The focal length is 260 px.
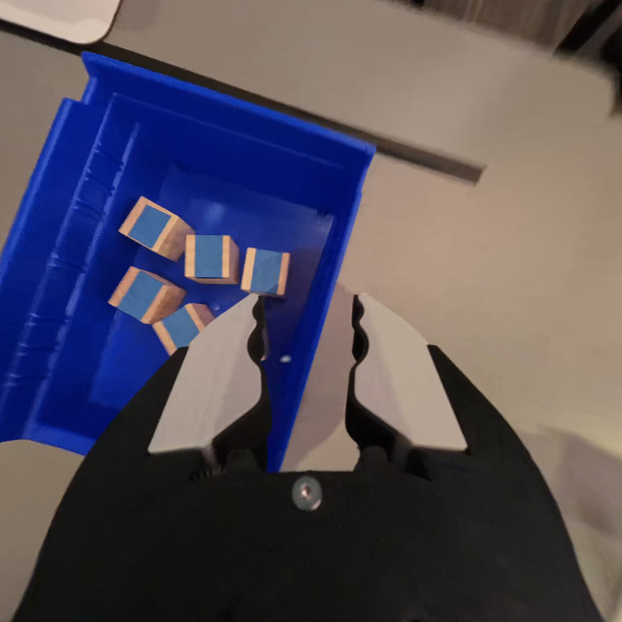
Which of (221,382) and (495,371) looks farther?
(495,371)

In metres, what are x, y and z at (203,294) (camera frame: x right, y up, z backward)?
(-0.111, 0.017, -0.271)

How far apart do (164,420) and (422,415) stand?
6.8 cm

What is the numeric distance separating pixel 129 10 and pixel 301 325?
0.394m

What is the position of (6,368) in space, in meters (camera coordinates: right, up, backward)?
(-0.219, -0.042, -0.188)

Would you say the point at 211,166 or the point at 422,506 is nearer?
the point at 422,506

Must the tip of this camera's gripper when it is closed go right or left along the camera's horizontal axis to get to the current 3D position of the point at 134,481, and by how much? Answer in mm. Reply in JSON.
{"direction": "left", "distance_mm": 36}

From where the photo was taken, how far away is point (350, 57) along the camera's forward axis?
0.961 feet

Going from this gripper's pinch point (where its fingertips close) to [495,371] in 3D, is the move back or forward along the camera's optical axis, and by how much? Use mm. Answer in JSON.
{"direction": "forward", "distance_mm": 132}

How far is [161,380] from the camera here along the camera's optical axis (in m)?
0.080

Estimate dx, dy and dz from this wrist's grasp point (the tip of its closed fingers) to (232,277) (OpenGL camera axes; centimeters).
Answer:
(-7.3, 2.5, -10.3)

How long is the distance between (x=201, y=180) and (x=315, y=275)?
0.516 ft

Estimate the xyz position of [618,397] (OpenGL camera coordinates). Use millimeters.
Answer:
(361, -101, -306)

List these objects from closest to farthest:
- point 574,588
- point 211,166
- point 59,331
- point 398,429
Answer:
point 574,588, point 398,429, point 59,331, point 211,166

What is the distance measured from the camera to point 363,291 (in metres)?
0.280

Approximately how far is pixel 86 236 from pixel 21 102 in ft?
0.693

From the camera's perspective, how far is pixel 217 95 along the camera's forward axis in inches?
7.08

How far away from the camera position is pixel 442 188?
0.946 ft

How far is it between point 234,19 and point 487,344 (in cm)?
45.2

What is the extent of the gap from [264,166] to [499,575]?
27.1 centimetres

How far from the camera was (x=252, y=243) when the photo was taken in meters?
0.276

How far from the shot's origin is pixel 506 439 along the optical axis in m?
0.064

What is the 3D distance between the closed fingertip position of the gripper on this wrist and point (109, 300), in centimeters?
19.8

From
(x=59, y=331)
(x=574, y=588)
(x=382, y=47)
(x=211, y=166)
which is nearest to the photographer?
(x=574, y=588)

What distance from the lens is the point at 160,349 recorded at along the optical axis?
268mm

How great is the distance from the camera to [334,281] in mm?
174

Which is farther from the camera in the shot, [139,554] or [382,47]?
[382,47]
